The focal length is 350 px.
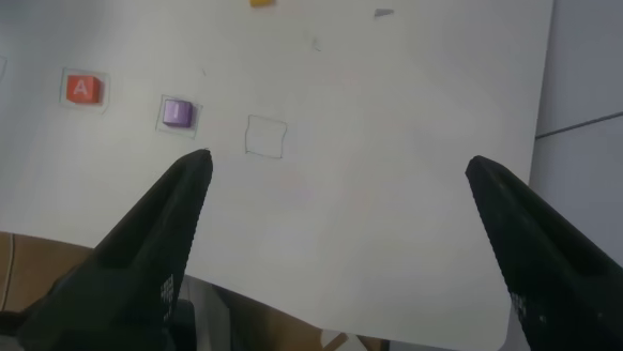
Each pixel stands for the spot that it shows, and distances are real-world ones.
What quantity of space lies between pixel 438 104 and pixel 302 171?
207mm

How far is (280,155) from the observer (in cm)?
44.4

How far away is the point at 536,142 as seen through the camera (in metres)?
0.501

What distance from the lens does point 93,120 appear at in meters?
0.423

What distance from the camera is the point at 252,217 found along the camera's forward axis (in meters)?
0.434

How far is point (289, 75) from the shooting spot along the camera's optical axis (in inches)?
17.87

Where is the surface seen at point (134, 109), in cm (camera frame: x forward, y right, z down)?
(43.0, -21.9, -8.1)

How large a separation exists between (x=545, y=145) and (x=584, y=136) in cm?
6.2

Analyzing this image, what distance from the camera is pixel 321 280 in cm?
43.6

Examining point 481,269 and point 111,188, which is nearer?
point 111,188

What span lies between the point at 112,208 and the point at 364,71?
36.1cm

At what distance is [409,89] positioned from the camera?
469 mm

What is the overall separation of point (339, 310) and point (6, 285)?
43.46 inches

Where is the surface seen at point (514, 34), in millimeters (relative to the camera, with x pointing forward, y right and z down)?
(490, 288, -200)

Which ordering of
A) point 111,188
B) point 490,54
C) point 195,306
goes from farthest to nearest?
point 195,306, point 490,54, point 111,188

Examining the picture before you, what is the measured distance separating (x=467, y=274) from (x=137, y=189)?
43.3 cm

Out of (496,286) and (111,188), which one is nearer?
(111,188)

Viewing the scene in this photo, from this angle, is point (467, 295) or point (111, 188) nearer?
point (111, 188)

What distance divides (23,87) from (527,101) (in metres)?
0.654

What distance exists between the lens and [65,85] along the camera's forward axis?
423 mm

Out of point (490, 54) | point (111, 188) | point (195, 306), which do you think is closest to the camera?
point (111, 188)

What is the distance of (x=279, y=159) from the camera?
1.456 ft

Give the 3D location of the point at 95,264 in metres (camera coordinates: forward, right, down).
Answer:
(0.086, -0.054, 0.022)
